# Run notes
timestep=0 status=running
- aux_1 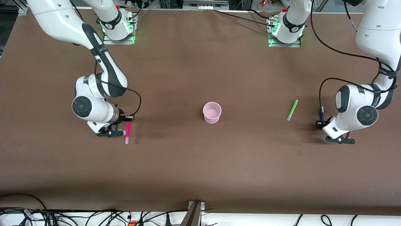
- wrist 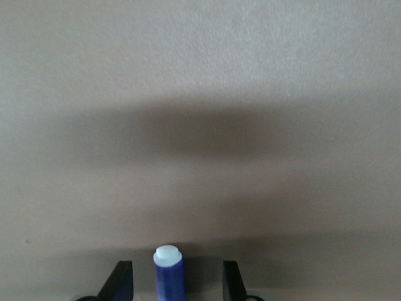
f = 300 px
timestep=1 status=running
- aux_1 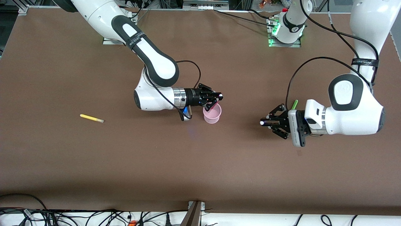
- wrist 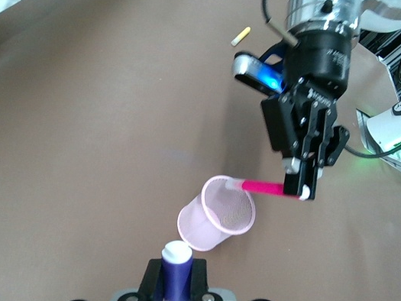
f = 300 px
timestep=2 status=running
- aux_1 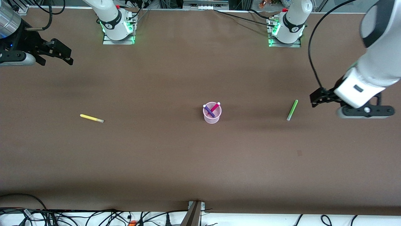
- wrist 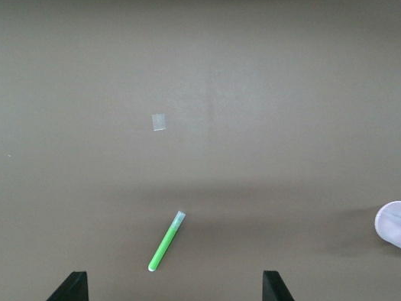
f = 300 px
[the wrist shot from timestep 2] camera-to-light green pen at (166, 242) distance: 567 mm
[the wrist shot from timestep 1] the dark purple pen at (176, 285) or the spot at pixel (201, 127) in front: the dark purple pen at (176, 285)
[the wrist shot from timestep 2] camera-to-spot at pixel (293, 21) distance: 543 mm
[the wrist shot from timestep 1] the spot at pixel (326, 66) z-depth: 314 mm
